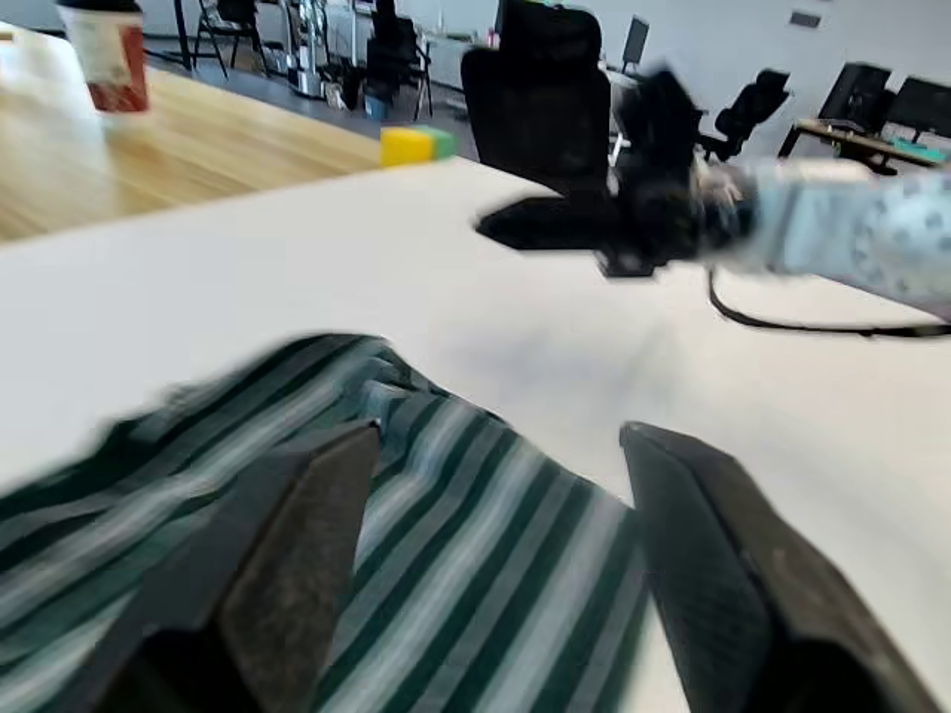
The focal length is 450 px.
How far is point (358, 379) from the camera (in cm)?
24.7
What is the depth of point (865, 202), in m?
0.235
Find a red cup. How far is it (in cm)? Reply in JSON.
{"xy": [109, 51], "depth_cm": 49.1}
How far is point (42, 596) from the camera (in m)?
0.142
